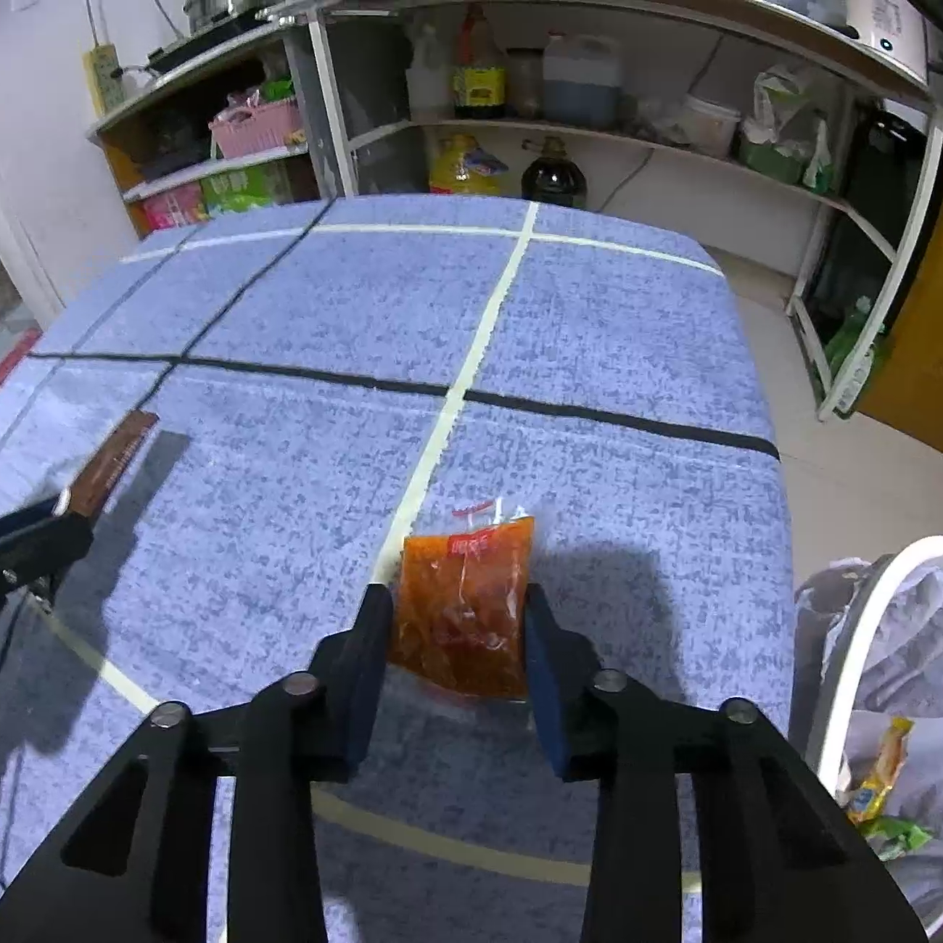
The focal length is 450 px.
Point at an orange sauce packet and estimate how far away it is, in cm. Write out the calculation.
Position in the image: (461, 584)
Opposite edges: (456, 691), (463, 533)
Apparent size = sqrt((463 - 456)^2 + (691 - 533)^2) = 158 px
True size: about 4.2 cm
Depth = focal length * true size / apparent size = 450 * 4.2 / 158 = 12.0 cm
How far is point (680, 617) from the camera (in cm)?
11.9
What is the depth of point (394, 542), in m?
0.143
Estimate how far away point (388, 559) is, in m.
0.140
